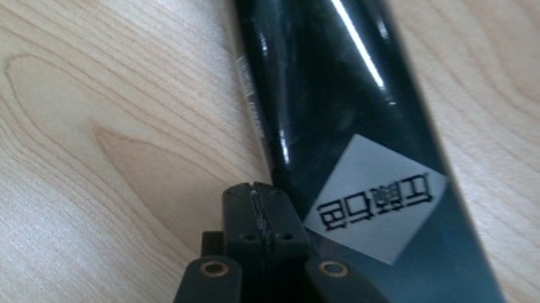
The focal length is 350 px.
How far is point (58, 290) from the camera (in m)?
0.125
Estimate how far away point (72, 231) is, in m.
0.124
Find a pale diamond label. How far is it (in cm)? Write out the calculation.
Position in the image: (382, 193)
Edge pixels: (353, 248), (399, 154)
Span in the image = sqrt((399 - 353)^2 + (248 - 154)^2) = 105 px
Actual span ≈ 2.8 cm
Distance from the camera = focal length * actual span / span in the image = 350 * 2.8 / 105 = 9.3 cm
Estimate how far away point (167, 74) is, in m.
0.120
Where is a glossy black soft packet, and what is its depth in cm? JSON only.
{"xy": [358, 165], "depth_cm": 9.2}
